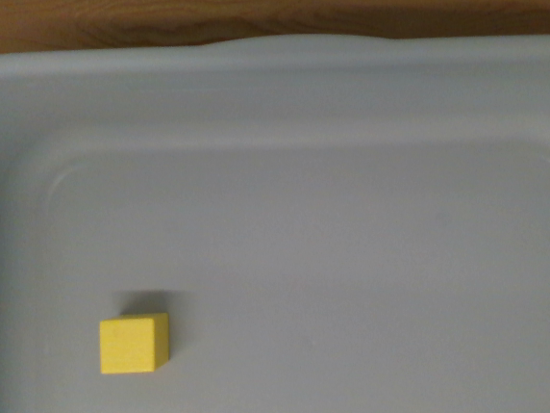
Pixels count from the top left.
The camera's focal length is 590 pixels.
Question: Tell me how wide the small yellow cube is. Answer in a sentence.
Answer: I'd estimate 6 centimeters.

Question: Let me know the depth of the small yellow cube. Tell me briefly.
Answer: 48 centimeters, roughly.

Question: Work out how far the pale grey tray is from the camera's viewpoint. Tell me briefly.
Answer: Estimated at 51 centimeters.

